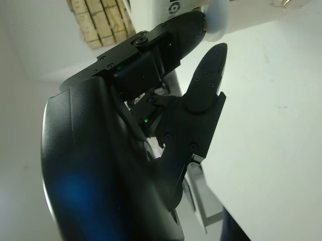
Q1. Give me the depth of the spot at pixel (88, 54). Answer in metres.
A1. 2.951 metres or so.

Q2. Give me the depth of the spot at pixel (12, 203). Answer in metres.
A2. 1.990 metres or so.

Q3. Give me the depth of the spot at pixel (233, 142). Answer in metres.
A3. 0.392 metres or so.

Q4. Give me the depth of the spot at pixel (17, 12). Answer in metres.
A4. 2.184 metres or so.

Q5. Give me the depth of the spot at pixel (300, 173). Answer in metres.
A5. 0.226 metres or so.

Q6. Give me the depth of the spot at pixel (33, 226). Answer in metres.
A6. 2.055 metres or so.

